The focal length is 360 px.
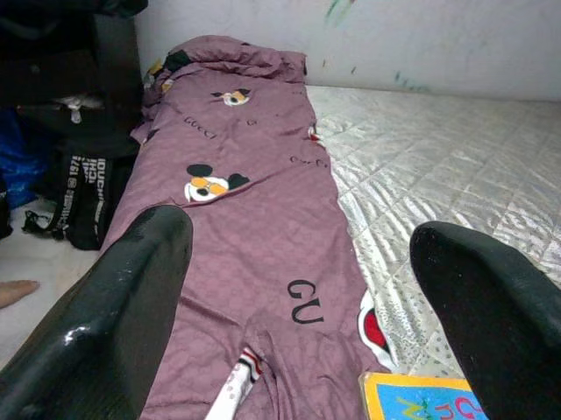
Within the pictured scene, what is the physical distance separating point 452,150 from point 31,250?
1.282 meters

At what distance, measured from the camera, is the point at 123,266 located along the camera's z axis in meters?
0.067

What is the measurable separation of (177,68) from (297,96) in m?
0.433

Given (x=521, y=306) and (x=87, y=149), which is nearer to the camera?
(x=521, y=306)

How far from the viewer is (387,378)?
41.9 centimetres

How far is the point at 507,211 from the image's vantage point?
0.786 meters

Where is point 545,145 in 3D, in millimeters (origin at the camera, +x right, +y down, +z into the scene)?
(854, -206, 1141)

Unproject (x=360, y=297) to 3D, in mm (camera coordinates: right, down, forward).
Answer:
(112, 127, 506)

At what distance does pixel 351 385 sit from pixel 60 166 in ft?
3.245

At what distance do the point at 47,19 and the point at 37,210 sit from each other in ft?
2.042

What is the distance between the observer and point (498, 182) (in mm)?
893

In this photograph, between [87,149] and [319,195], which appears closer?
[319,195]

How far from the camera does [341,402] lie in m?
0.370

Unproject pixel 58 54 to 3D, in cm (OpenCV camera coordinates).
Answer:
(-56.9, -39.3, 89.7)

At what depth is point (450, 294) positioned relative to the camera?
0.083 meters

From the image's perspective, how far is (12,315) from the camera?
0.887 m

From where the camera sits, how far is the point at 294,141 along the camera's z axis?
2.973ft

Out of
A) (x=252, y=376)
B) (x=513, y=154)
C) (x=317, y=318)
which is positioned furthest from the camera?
(x=513, y=154)

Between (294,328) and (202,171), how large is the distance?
441mm

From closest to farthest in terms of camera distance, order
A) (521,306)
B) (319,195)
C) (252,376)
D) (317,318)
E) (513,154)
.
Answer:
(521,306) < (252,376) < (317,318) < (319,195) < (513,154)

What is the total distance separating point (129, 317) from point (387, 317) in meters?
0.510

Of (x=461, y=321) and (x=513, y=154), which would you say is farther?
(x=513, y=154)

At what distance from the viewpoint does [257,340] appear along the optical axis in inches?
16.24
